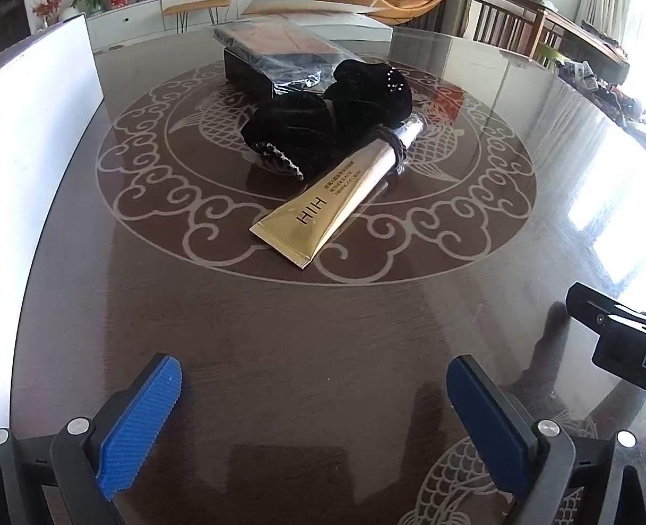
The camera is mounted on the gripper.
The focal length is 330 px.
distance between the point at (283, 103) and the black velvet scrunchie at pixel (335, 110)	3.3 centimetres
the black velvet scrunchie at pixel (335, 110) depth from viewpoint	18.5 centimetres
estimated depth of the point at (386, 505)	9.2 centimetres
